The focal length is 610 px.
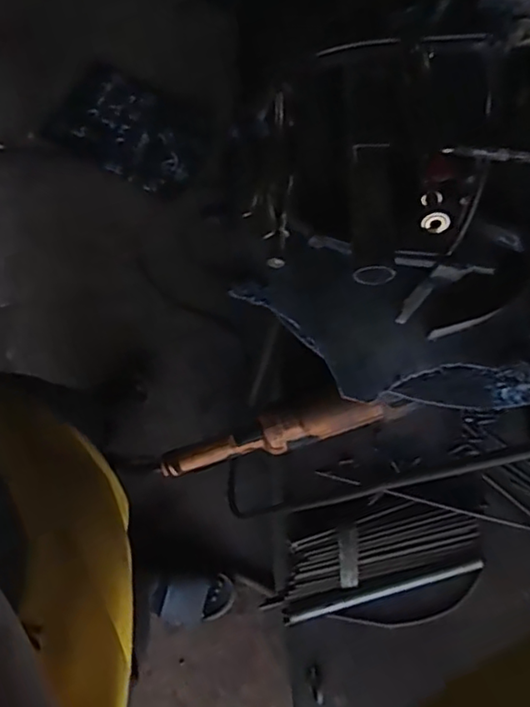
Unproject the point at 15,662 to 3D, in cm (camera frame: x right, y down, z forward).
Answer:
(-8.2, 10.2, 20.1)

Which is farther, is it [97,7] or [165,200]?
[97,7]

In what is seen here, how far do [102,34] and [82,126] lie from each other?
0.323 meters

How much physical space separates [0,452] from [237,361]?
1.014 metres

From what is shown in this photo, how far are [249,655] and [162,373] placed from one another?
0.597 metres

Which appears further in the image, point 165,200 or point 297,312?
point 165,200

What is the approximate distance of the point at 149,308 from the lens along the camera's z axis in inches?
54.50

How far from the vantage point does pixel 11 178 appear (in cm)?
144.1

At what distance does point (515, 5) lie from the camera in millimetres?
435

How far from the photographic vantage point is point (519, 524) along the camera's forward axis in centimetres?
77.3

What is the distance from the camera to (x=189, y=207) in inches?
54.33

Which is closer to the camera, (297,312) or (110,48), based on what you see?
(297,312)

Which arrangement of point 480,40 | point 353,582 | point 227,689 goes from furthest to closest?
point 227,689 > point 353,582 > point 480,40

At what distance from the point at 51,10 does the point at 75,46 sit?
107 millimetres

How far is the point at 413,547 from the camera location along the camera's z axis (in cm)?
75.4

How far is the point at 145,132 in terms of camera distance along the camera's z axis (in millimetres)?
1490

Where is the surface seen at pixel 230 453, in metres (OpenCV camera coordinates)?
(-0.043, 0.124, 0.754)

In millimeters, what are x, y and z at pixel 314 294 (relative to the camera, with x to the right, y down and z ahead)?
(41, -49, 505)

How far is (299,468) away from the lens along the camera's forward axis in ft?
3.931

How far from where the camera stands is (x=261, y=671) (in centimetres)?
118.5

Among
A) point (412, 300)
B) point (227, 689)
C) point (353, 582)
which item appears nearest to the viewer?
point (412, 300)

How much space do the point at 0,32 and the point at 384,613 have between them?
65.05 inches

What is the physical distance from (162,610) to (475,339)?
3.018ft
